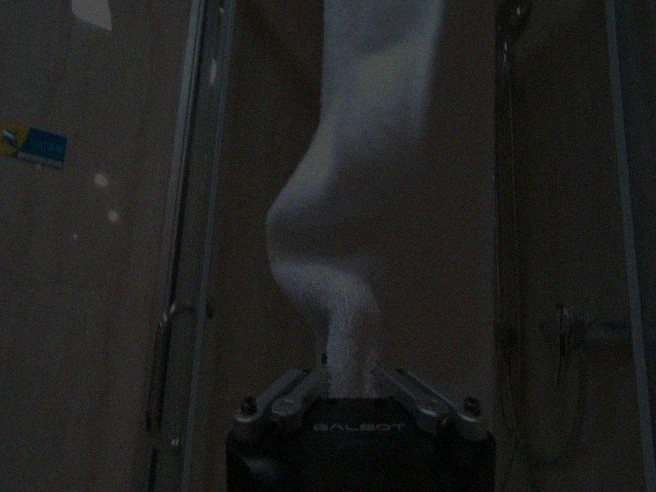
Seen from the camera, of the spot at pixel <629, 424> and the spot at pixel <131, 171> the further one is the spot at pixel <131, 171>.
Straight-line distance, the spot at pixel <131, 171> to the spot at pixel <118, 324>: 11.4 inches.
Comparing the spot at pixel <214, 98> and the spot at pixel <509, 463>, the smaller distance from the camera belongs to the spot at pixel <214, 98>.
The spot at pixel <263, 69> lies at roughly 41.4 inches from the camera.
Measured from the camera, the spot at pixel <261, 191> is 39.6 inches away.
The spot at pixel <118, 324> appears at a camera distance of 31.3 inches.
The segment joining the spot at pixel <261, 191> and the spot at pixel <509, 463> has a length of 33.9 inches.
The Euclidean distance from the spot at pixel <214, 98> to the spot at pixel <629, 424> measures 34.1 inches.
